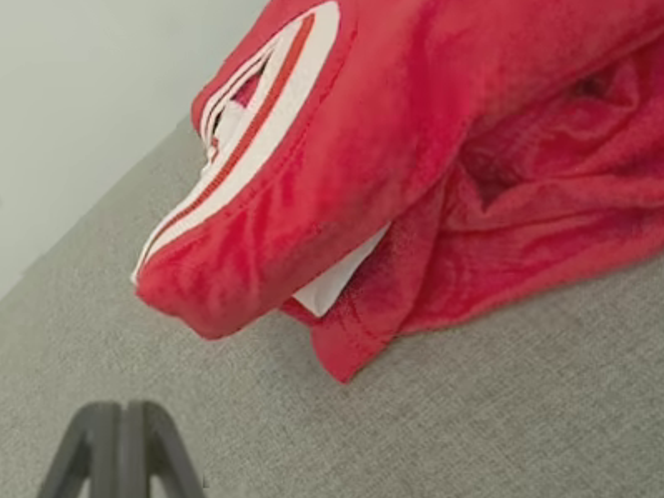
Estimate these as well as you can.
Q: Range to the spot at pixel (107,375)?
A) 6.7 in B) 12.2 in
A: B)
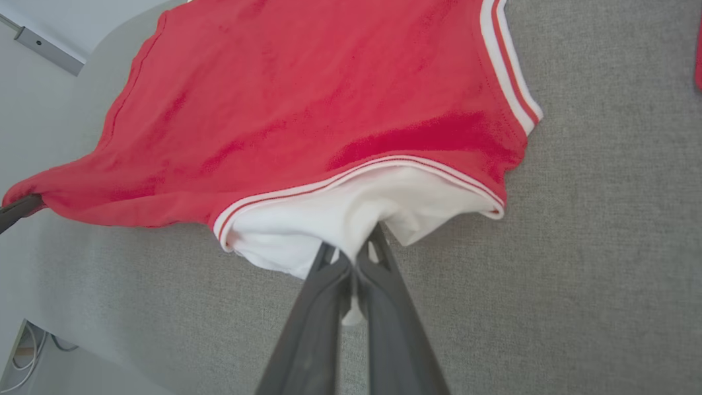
Q: Range to the spot at pixel (671,379)?
A) 2.6 in B) 4.9 in
A: B)
